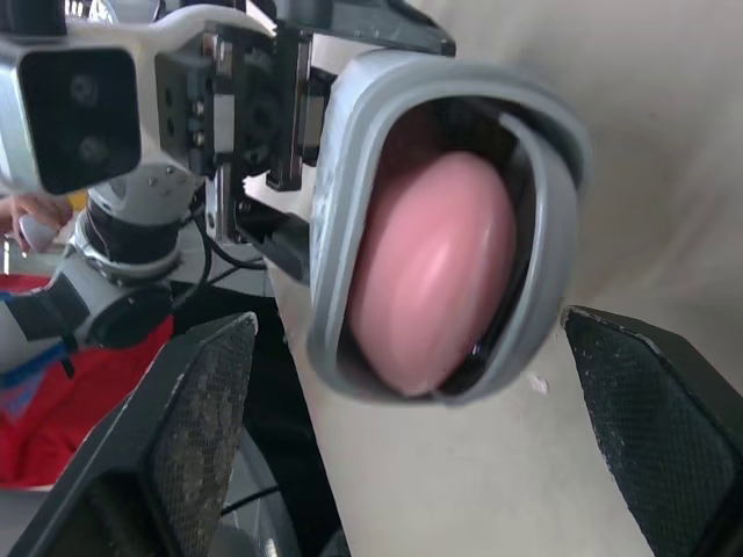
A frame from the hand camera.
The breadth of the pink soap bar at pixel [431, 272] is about 2.5 cm.
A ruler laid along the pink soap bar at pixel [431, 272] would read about 4.3 cm.
